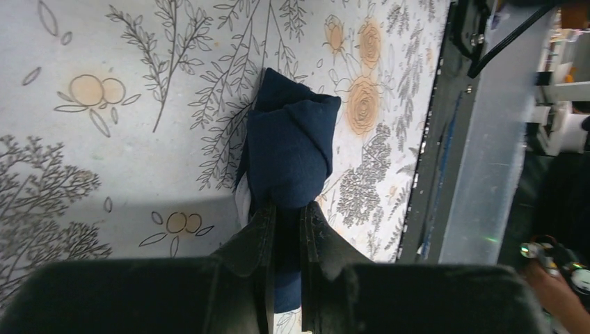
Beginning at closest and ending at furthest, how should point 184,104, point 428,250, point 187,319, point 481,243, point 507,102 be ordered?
1. point 187,319
2. point 184,104
3. point 428,250
4. point 507,102
5. point 481,243

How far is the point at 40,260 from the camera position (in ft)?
0.324

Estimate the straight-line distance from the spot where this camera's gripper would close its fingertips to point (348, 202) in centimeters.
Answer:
8.3

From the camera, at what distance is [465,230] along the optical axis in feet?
1.483

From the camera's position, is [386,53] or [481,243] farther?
[481,243]

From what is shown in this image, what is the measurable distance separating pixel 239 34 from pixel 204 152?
5.6 cm

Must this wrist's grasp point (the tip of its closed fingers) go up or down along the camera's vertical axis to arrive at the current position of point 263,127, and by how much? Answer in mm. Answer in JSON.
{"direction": "up", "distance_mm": 38}

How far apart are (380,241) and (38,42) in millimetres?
256

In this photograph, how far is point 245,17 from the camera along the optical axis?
136 millimetres

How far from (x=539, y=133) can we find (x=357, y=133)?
2.345ft

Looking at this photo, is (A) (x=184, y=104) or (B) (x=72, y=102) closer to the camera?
(B) (x=72, y=102)

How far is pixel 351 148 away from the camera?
21.2cm

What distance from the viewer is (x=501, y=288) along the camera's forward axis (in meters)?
0.032

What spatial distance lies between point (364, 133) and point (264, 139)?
10.9 cm

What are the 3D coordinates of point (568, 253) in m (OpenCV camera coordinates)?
(0.616, 0.189, 0.671)

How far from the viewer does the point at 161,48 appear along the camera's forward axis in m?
0.113

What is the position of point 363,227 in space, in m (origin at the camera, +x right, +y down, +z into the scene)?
(0.054, 0.046, 0.243)

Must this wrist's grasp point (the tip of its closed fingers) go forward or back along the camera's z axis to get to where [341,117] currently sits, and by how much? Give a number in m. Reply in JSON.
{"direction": "forward", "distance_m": 0.049}

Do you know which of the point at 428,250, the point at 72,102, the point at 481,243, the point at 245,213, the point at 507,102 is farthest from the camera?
the point at 481,243

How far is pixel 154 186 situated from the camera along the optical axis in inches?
4.76

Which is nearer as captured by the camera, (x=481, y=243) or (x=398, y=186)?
(x=398, y=186)

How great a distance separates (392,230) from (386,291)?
0.266m

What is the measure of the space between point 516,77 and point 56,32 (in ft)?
2.076

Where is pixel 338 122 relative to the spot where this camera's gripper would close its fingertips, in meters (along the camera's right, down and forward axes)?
(0.030, -0.050, 0.047)

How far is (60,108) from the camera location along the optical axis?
0.095 m

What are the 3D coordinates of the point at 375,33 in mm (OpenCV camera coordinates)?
(55, -95, 208)

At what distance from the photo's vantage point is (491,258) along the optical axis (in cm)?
64.8
